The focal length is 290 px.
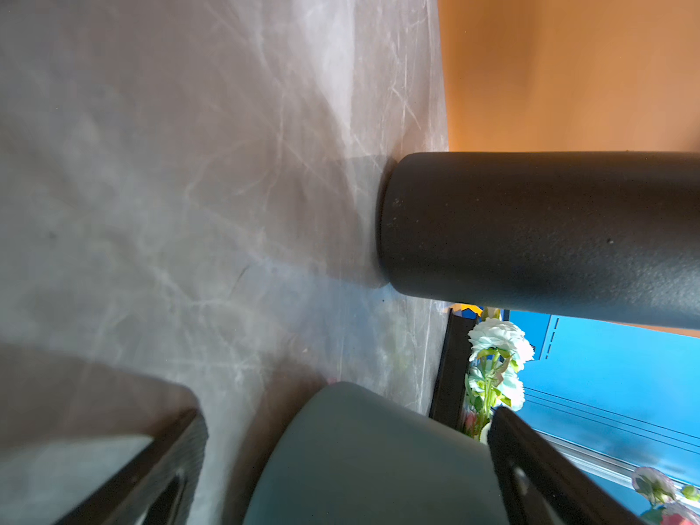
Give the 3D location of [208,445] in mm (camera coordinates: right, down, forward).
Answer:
(-49, 59, 103)

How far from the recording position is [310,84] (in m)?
0.125

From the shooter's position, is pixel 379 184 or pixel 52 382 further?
pixel 379 184

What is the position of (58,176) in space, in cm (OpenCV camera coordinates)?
(-6.2, -1.7, 6.2)

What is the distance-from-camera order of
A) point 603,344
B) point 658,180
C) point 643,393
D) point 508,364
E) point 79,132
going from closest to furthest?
point 79,132
point 658,180
point 508,364
point 603,344
point 643,393

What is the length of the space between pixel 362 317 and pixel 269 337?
0.082 metres

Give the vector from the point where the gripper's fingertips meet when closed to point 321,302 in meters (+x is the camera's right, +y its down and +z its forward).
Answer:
(-0.014, -0.030, 0.054)

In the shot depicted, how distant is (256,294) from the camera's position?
11.3 cm

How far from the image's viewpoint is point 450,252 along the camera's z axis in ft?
0.567

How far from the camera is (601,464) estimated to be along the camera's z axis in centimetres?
81.0

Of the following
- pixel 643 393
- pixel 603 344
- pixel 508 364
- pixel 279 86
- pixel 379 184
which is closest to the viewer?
pixel 279 86

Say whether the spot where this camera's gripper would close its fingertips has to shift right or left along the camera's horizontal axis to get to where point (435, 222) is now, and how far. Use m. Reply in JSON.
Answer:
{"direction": "right", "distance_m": 0.050}

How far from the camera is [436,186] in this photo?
0.172 metres

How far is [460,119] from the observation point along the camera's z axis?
1.156 feet

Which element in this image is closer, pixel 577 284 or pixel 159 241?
pixel 159 241

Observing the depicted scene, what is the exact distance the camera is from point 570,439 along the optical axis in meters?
0.838

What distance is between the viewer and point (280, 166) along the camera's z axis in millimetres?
116

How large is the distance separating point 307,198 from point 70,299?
86mm

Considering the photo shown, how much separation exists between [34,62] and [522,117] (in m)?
0.386

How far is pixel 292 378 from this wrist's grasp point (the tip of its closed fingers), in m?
0.050

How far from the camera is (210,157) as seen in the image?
9.0cm

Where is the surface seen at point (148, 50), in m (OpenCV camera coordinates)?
(-0.050, -0.050, 0.073)

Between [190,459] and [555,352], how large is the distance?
27.48 inches

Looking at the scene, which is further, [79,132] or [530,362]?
[530,362]

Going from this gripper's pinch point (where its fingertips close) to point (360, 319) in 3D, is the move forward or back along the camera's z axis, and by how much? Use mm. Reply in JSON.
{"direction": "forward", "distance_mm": 95}

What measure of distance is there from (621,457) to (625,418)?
0.756ft

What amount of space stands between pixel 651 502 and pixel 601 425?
175 mm
